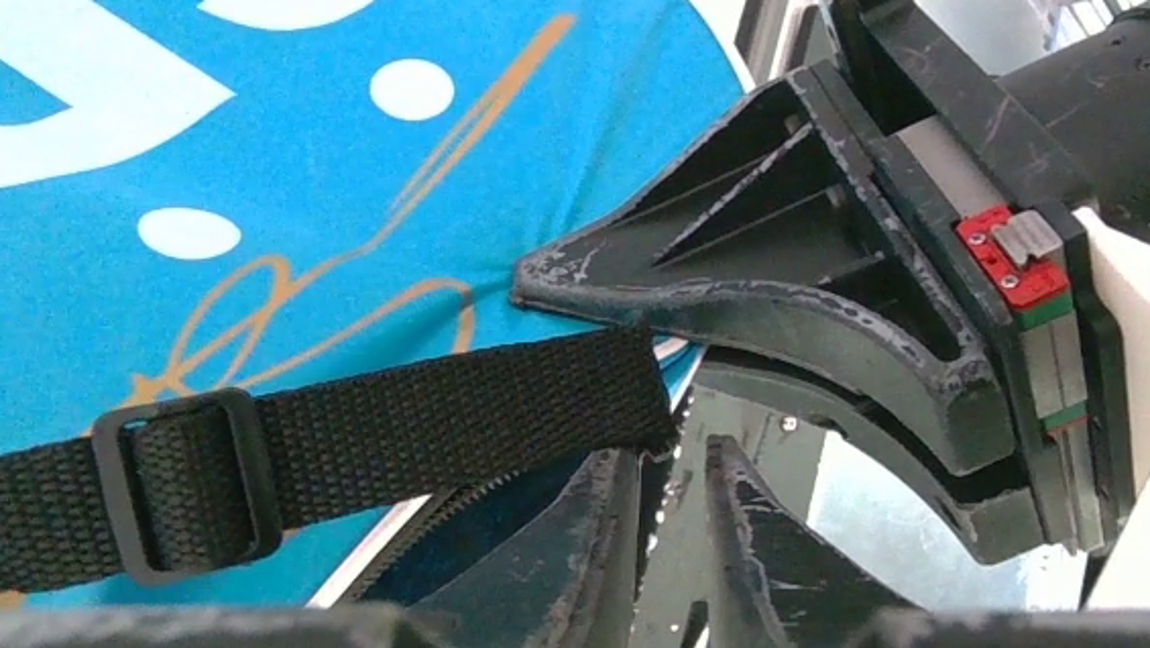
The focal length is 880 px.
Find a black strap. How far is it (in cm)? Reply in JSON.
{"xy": [167, 500], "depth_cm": 12.6}
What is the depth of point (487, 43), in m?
0.237
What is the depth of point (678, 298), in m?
0.172
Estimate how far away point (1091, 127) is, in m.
0.142
